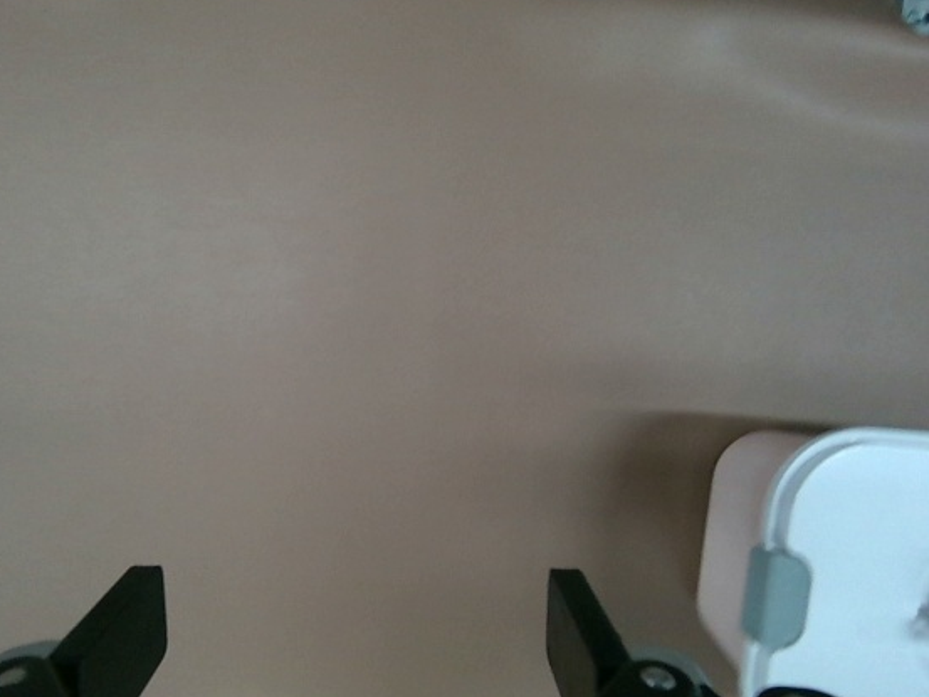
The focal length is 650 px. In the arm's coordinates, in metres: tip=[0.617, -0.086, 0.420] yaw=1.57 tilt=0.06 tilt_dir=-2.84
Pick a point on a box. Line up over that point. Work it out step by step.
Box: pixel (845, 571)
Where the gripper would land: (394, 412)
Offset right in the image ≈ 0.304 m
Offset up in the image ≈ -0.095 m
Image right, in the arm's axes = (cos(yaw), sin(yaw)) = (cos(1.57), sin(1.57)) = (0.001, 1.000)
Image up, in the arm's axes = (-sin(yaw), cos(yaw)) = (-1.000, 0.001)
Move = offset right * image right + offset up * image up = 0.304 * (0.001, 1.000) + (-0.095) * (-1.000, 0.001) = (0.095, 0.304) m
Target = tip + move = (0.617, -0.086) + (0.095, 0.304) = (0.712, 0.218) m
Length of the move = sqrt(0.095^2 + 0.304^2) = 0.318 m
Already lined up (within 0.02 m)? 0.318 >= 0.02, so no
